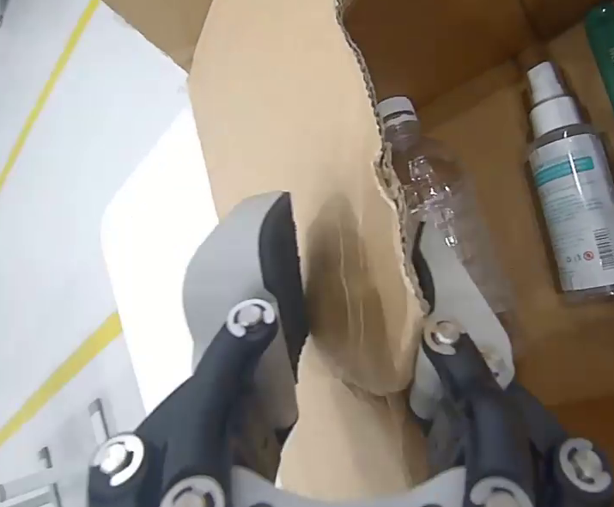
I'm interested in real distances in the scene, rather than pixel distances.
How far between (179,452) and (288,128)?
9.7 cm

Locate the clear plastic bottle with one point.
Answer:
(443, 198)

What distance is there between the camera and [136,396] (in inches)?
68.11

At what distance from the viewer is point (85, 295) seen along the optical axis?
2.02m

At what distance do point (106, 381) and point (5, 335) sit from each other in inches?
50.93

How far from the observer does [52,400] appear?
7.419 feet

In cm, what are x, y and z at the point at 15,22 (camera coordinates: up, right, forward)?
(147.0, -187.3, 264.6)

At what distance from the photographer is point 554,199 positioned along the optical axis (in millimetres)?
214

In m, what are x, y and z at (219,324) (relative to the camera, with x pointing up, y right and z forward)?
(-0.016, -0.019, 0.095)

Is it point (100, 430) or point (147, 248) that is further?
point (100, 430)

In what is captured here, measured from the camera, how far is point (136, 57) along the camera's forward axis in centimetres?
173.5

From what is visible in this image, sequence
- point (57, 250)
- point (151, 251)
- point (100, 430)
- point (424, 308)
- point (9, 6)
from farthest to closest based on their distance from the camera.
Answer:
point (9, 6) → point (57, 250) → point (100, 430) → point (151, 251) → point (424, 308)

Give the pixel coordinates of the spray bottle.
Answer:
(576, 198)

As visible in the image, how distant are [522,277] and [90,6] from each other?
242.9 cm

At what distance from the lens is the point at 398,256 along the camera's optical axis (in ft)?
0.31

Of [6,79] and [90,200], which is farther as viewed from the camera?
[6,79]

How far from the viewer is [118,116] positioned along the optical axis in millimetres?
1826

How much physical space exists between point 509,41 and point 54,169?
2.50 m

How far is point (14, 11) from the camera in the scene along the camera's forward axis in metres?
2.66
